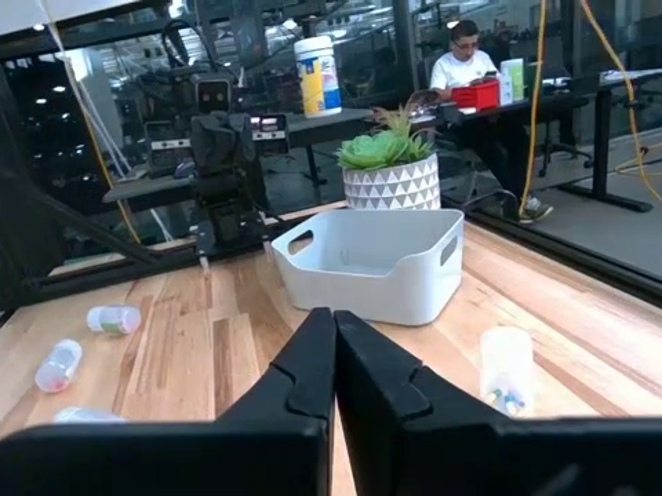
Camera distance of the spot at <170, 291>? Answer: Approx. 26.0 inches
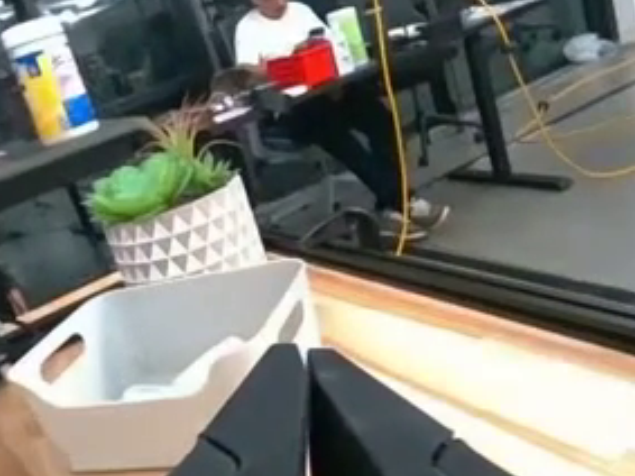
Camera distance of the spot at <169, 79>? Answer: Approx. 138.3 inches
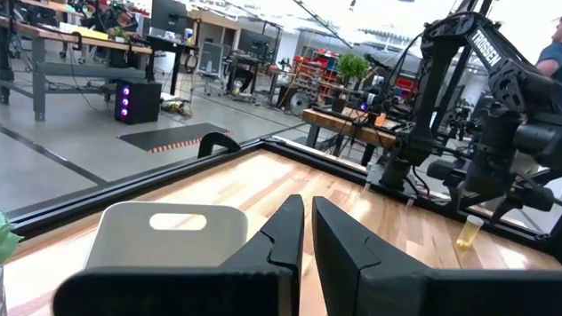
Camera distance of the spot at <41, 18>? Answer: Approx. 117.1 inches
